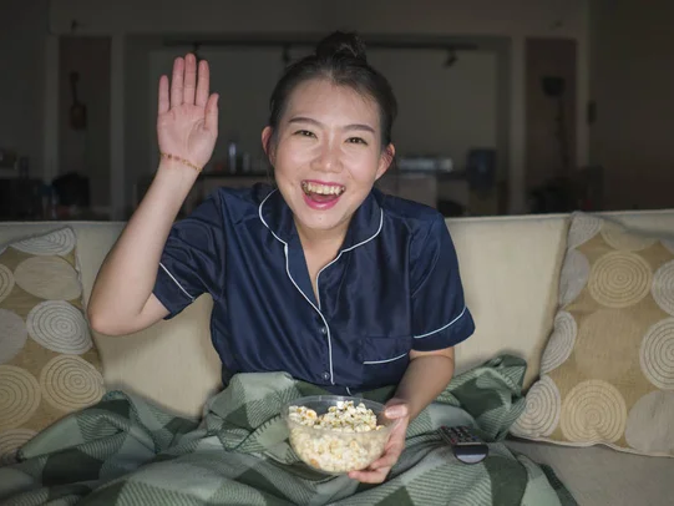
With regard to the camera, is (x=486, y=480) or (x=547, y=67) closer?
(x=486, y=480)

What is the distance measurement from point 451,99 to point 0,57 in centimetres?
377

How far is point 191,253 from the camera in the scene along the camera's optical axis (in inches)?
56.3

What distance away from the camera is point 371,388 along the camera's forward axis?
150cm

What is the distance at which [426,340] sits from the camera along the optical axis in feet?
4.86

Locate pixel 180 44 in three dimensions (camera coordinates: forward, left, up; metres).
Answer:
(6.28, 1.35, 1.80)

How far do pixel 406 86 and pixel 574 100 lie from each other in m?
1.50

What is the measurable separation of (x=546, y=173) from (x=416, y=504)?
213 inches

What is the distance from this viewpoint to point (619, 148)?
197 inches

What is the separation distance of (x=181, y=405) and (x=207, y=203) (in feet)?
1.64

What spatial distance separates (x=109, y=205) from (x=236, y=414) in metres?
5.07

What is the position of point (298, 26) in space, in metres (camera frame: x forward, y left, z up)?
(6.07, 0.32, 1.88)

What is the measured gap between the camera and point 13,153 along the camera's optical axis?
5.27 m

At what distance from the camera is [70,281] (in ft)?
5.29

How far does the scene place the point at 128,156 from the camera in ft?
20.2

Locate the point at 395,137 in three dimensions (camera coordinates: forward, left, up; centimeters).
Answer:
(658, -53, 104)

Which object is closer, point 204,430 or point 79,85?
point 204,430

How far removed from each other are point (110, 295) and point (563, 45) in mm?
5695

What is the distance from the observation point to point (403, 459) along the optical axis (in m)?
1.30

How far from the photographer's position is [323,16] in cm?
609

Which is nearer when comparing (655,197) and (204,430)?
(204,430)

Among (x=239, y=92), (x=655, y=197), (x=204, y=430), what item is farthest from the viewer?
(x=239, y=92)

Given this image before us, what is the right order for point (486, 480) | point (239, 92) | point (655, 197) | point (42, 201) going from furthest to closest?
point (239, 92), point (42, 201), point (655, 197), point (486, 480)
